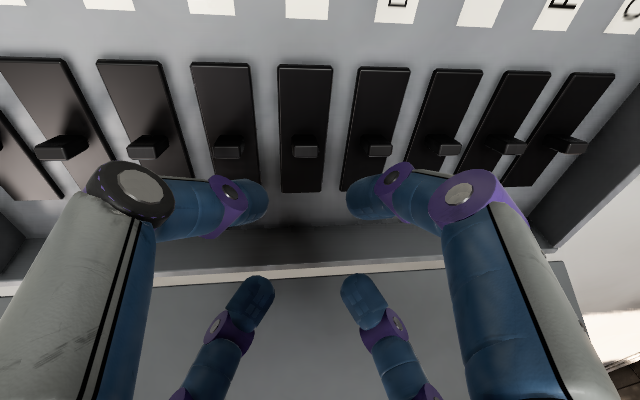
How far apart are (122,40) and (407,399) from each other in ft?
0.786

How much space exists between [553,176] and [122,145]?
380 mm

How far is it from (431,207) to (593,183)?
26.4 cm

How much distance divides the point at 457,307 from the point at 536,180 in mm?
293

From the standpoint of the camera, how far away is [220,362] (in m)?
0.147

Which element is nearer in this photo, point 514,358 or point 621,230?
point 514,358

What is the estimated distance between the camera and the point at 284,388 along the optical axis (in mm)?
236

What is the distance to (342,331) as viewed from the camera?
25.5 cm

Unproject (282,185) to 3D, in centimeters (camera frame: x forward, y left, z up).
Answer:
(25.3, 3.2, 1.2)

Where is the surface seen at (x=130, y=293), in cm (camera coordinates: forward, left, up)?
(6.2, 3.9, -1.9)

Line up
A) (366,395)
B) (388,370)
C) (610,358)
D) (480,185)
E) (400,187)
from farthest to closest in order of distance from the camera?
1. (610,358)
2. (366,395)
3. (388,370)
4. (400,187)
5. (480,185)

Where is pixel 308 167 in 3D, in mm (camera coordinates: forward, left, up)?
(242, 9, 26)

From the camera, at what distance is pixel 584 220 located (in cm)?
27.2

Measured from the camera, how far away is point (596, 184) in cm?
25.9

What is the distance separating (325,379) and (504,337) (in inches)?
8.82

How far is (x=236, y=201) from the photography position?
0.404 feet

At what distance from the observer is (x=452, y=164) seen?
26.6 centimetres

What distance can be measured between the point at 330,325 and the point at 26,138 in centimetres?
26.3

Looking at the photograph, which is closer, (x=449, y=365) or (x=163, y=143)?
(x=163, y=143)

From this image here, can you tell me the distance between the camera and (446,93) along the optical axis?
0.684 feet

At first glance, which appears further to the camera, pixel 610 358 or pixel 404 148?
pixel 610 358

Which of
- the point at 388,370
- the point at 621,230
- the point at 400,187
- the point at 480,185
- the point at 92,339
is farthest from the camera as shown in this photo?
the point at 621,230

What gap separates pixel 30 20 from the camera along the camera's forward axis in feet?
0.517
